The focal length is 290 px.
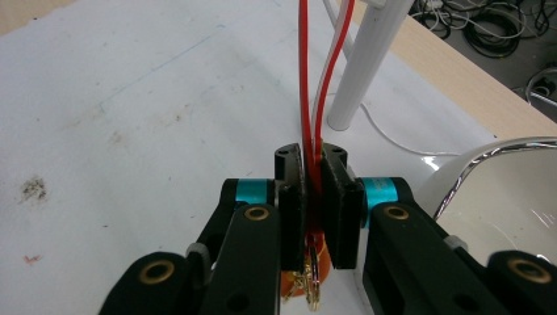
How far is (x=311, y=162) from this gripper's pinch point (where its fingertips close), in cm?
0.8

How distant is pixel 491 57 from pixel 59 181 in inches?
54.78

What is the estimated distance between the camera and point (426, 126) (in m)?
0.257

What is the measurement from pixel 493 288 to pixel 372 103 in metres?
0.230

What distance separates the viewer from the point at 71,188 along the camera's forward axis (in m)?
0.229

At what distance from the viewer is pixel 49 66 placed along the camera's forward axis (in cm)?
27.5

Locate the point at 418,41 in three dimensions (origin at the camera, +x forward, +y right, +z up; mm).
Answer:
(311, 153, 127)

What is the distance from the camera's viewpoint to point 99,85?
26.7 centimetres

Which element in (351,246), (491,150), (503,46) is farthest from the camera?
(503,46)

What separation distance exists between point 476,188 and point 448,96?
0.435 ft

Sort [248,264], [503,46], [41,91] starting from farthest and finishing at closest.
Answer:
[503,46] > [41,91] > [248,264]

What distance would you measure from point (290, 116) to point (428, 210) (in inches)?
5.61

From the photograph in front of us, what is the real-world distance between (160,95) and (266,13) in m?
0.143

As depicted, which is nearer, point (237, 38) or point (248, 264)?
point (248, 264)

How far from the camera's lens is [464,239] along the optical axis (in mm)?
208

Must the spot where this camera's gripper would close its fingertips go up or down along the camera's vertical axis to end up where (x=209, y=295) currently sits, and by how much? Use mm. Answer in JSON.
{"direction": "down", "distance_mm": 17}

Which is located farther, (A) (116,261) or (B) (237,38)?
(B) (237,38)

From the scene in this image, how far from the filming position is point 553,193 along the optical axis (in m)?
0.166

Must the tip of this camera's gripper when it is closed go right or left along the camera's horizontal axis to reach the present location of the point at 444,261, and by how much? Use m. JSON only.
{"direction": "right", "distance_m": 0.023}

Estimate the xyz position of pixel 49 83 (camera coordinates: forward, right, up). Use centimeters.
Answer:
(26.7, -21.6, 7.0)

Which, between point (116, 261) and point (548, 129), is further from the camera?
point (548, 129)

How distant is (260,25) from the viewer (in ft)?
0.985

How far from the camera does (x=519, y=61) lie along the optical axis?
1094mm

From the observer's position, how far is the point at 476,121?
0.260m

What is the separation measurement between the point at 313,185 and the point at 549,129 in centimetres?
30.9

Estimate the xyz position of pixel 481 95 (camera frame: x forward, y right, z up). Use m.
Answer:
(0.287, 0.206, 0.063)

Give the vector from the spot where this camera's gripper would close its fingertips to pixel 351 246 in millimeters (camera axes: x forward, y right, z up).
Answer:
(-30, 12, -19)
